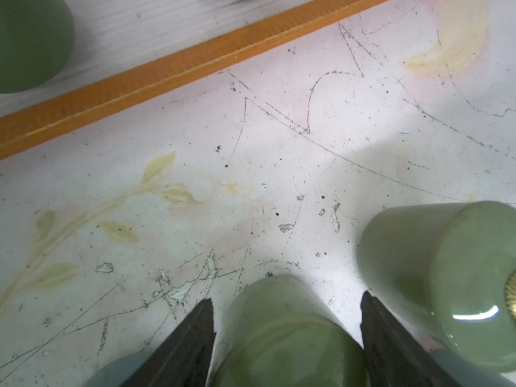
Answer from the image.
<question>What's the fingertip-to-target distance if the target is the green canister at pixel 284,334 (cm)? Round it.</question>
<answer>1 cm.</answer>
